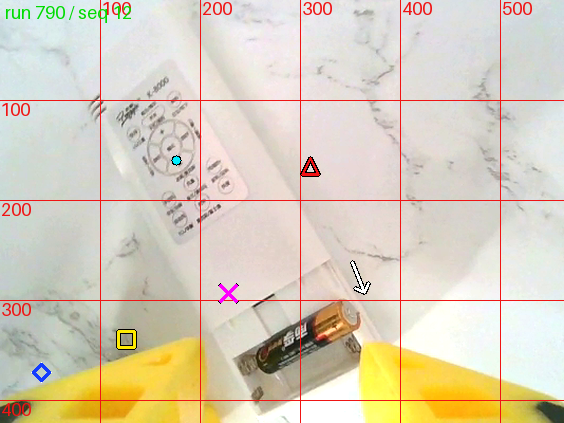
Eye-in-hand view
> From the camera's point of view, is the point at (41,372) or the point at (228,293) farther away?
the point at (41,372)
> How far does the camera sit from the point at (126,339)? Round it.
0.18 meters
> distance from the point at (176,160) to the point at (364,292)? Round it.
0.08 meters
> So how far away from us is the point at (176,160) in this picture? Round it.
0.15 meters
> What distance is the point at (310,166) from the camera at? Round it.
0.15 meters
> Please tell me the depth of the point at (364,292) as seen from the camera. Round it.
0.15 meters
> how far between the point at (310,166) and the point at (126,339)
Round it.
0.11 meters
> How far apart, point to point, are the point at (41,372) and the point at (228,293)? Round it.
0.12 meters
